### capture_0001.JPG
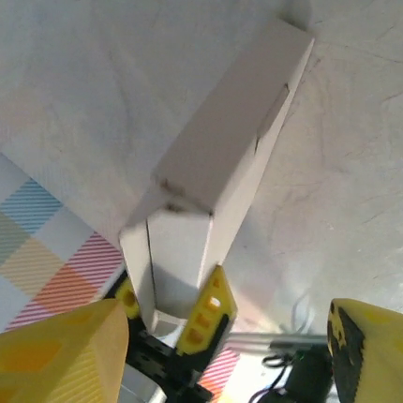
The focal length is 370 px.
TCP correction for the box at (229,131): 0.2 cm to the right, then 2.0 cm up
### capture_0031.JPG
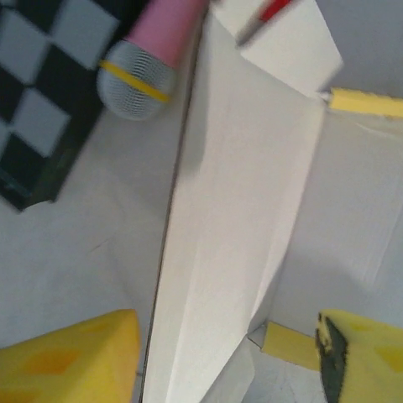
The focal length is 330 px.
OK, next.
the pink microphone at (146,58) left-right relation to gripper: Left
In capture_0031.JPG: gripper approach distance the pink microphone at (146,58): 17.5 cm
